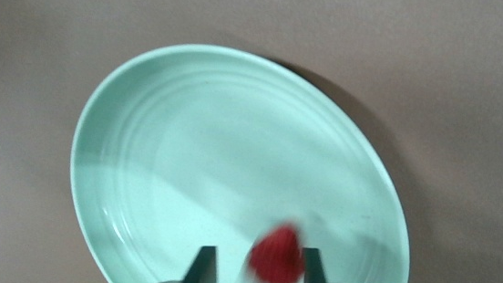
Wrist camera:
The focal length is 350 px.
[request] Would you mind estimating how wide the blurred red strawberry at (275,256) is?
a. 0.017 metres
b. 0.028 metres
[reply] b
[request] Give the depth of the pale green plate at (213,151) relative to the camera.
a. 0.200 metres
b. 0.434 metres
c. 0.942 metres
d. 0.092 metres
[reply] a
